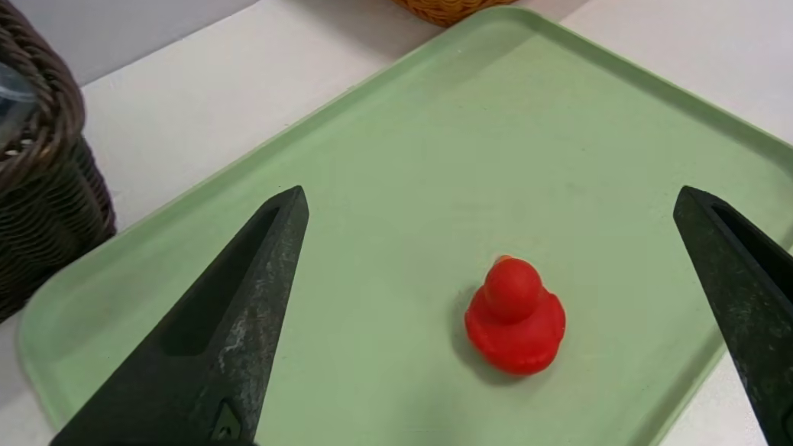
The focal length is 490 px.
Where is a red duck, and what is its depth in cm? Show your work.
Pixel: (515, 317)
Opposite edges: (494, 366), (539, 277)
Span in pixels = √((539 − 494)² + (366 − 277)²) = 100 px
Physical span ≈ 4.5 cm
Distance = focal length × physical span / span in pixels = 490 × 4.5 / 100 = 22.1 cm
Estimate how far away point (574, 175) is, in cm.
29.8
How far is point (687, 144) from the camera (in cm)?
31.0
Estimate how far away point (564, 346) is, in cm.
24.0
